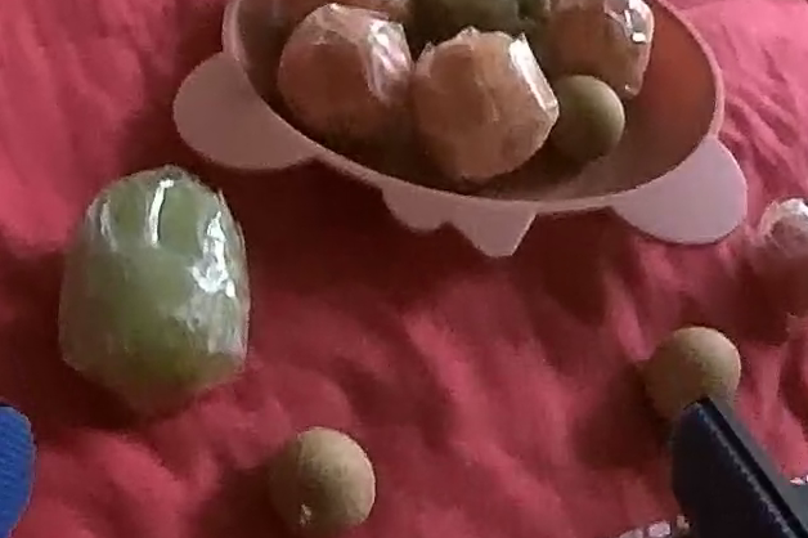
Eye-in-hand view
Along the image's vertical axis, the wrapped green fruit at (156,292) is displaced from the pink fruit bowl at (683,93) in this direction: down.
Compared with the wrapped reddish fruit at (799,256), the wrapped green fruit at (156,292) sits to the left in the photo.
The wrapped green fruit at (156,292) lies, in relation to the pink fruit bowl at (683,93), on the left side of it in the image.
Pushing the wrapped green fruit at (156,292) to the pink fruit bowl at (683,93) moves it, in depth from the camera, farther
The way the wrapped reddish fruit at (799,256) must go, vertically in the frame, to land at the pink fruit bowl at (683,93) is up.
